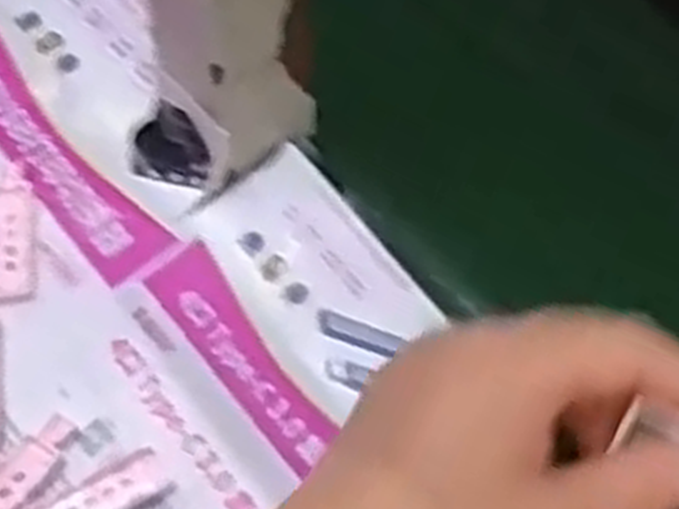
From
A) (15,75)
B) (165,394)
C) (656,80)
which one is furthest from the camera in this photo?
(656,80)

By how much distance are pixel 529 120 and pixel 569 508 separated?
0.935 ft

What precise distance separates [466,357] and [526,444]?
0.084ft

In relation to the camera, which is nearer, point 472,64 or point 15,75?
point 15,75

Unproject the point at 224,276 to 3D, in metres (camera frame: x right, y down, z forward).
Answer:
(-0.040, 0.007, 0.432)

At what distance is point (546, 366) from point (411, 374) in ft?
0.110

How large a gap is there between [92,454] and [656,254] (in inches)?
10.59

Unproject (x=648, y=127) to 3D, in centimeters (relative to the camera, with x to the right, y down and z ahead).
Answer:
(13.7, -5.6, 54.7)

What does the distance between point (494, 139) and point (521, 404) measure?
0.272 meters

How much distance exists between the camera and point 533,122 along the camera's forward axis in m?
0.556

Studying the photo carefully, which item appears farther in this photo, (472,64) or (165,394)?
(472,64)

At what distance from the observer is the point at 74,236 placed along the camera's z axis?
44.0cm

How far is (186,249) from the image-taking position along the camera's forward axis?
0.437 metres

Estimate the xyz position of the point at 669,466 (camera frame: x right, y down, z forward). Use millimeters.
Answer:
(83, 53, 315)

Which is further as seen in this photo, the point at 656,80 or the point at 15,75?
the point at 656,80

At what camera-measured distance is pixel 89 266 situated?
43.5cm

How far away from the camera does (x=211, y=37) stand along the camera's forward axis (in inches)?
14.72

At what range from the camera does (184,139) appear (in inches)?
17.41

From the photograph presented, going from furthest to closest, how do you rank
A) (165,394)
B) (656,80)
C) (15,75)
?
(656,80), (15,75), (165,394)

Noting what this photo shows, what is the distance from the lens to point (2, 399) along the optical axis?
0.408 meters

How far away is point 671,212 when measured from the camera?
54.4cm

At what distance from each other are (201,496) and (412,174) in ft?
0.688

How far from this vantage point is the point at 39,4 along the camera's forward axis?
0.489 metres
